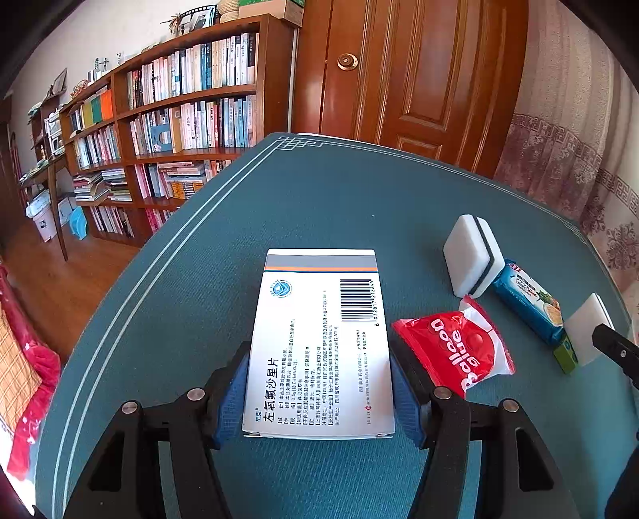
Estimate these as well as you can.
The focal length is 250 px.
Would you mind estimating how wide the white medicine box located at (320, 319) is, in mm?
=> 63
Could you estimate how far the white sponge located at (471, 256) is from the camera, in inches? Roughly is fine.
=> 6
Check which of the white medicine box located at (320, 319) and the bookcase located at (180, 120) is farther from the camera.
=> bookcase
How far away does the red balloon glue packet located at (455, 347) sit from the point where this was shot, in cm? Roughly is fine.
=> 12
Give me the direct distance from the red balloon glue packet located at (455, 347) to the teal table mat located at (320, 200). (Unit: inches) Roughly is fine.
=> 8
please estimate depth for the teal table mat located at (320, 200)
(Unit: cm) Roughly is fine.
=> 25
